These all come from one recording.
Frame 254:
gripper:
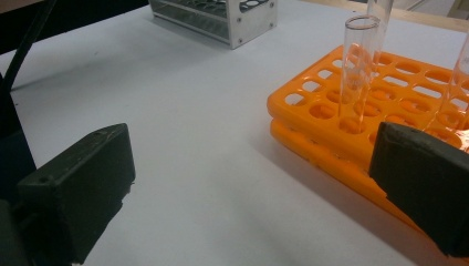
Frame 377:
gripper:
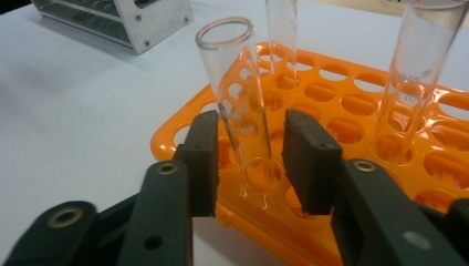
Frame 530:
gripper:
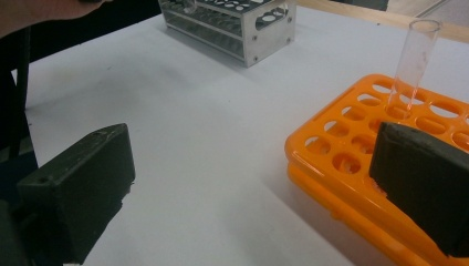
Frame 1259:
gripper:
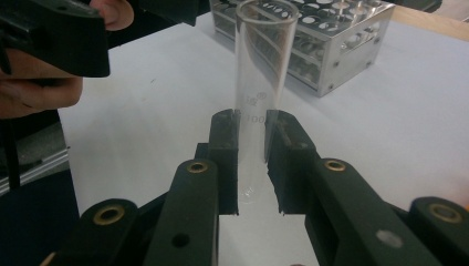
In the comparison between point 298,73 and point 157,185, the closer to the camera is point 157,185.
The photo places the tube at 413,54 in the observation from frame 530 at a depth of 143 mm.
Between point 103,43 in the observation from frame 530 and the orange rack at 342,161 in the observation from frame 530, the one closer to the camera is the orange rack at 342,161 in the observation from frame 530.
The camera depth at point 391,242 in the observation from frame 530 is 137 mm.
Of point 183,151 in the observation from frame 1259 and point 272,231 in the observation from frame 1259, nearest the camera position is point 272,231 in the observation from frame 1259.
